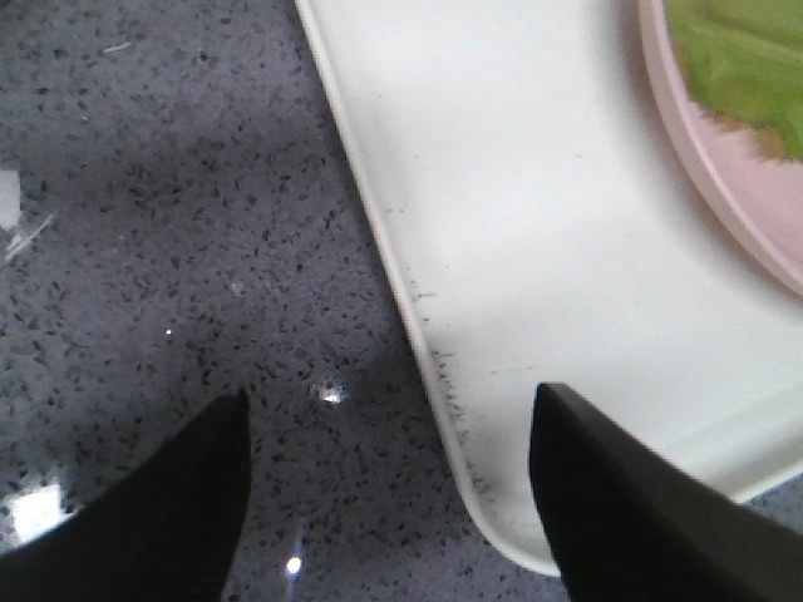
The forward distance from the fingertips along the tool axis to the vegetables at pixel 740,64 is 9 cm.
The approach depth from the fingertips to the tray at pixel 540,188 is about 8 cm.
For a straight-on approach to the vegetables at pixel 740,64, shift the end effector 11 cm to the right and 6 cm up.
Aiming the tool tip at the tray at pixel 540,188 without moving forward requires 5 cm to the right and 3 cm up.
